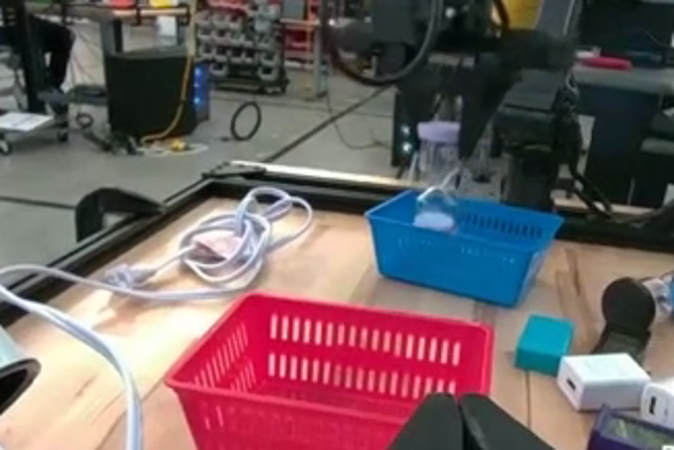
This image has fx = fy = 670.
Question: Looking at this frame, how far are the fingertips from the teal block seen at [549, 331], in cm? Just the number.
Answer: 39.0

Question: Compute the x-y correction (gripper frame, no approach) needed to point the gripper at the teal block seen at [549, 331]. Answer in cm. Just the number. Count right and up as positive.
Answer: [9.6, -13.0]

